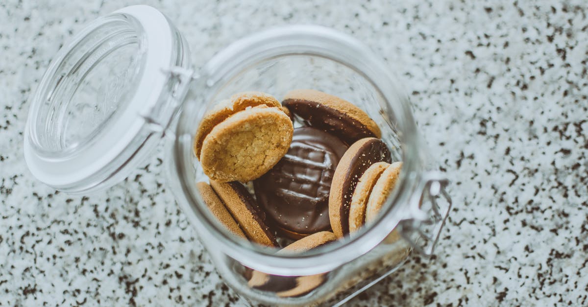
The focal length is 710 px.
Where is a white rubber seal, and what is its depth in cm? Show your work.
Location: (126, 120)
Edge pixels: (58, 187), (168, 23)
Apparent size = √((168 - 58)² + (187 - 23)²) = 197 px
True size ≈ 9.1 cm
Distance from the camera = focal length · true size / apparent size = 710 · 9.1 / 197 = 32.8 cm
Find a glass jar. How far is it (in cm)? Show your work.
Location: (171, 102)
Edge pixels: (47, 73), (441, 220)
Apparent size = √((441 - 47)² + (220 - 73)²) = 421 px
True size ≈ 19.6 cm
Distance from the camera = focal length · true size / apparent size = 710 · 19.6 / 421 = 33.1 cm
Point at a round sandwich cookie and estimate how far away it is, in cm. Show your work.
Location: (302, 183)
Edge pixels: (282, 233), (321, 130)
Apparent size = √((321 - 282)² + (233 - 130)²) = 110 px
True size ≈ 5.4 cm
Distance from the camera = focal length · true size / apparent size = 710 · 5.4 / 110 = 34.9 cm
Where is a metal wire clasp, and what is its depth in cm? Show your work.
Location: (427, 213)
Edge pixels: (417, 250), (438, 172)
Apparent size = √((438 - 417)² + (250 - 172)²) = 81 px
True size ≈ 3.8 cm
Distance from the camera = focal length · true size / apparent size = 710 · 3.8 / 81 = 33.3 cm
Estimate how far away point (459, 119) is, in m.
0.42
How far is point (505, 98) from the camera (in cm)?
42.1
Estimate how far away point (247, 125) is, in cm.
32.1
